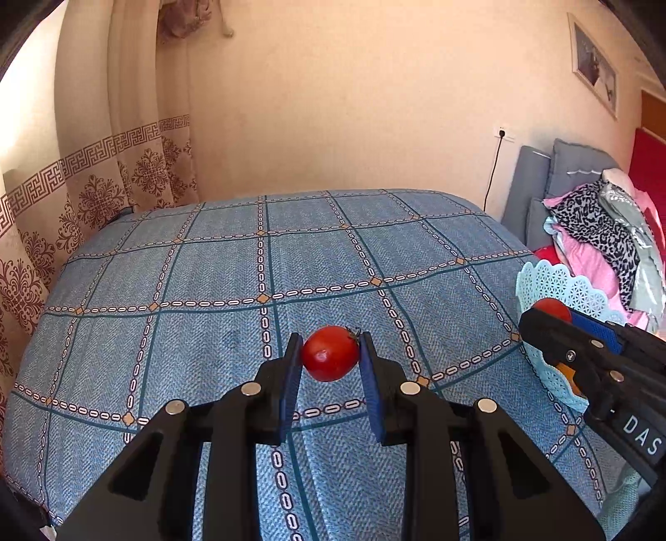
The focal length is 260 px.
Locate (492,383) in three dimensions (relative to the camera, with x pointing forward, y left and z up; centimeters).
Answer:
(18.5, -14.8, -10.0)

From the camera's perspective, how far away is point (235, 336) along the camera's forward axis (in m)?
0.222

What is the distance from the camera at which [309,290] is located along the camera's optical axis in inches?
10.70

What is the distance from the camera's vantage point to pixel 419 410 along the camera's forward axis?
0.222 ft

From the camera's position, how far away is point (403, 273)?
0.993ft

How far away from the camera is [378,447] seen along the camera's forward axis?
15.1cm

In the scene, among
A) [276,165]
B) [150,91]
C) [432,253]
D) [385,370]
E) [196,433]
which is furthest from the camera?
[276,165]

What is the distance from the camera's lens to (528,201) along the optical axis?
3.652 feet

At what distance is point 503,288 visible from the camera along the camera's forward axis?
278 mm

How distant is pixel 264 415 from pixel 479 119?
1437 mm

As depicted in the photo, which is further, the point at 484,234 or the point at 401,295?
the point at 484,234

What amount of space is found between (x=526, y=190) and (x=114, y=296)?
1732 mm

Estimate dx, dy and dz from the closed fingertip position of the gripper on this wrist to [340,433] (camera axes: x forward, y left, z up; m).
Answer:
(0.030, -0.007, -0.080)

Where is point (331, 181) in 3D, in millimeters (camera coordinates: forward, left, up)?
(1083, -7, 412)

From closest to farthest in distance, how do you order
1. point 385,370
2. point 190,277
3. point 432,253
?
point 385,370 < point 190,277 < point 432,253

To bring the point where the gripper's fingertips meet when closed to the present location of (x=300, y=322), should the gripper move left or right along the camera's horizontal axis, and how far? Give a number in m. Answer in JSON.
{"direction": "left", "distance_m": 0.028}

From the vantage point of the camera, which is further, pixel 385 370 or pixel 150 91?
pixel 150 91

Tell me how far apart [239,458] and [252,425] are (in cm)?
1.8

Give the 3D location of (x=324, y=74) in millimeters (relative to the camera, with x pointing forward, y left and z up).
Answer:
(785, 22, 790)

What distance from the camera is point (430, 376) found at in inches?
7.78

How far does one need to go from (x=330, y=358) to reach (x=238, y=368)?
0.411 feet

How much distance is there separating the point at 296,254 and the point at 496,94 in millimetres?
1385

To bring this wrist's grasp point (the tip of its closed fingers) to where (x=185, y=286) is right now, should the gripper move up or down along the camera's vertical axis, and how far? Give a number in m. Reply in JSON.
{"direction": "up", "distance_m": 0.021}

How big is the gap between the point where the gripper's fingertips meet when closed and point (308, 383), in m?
0.082

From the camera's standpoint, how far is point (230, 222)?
0.382m

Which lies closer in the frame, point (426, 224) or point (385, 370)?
point (385, 370)

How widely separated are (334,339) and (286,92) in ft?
3.397
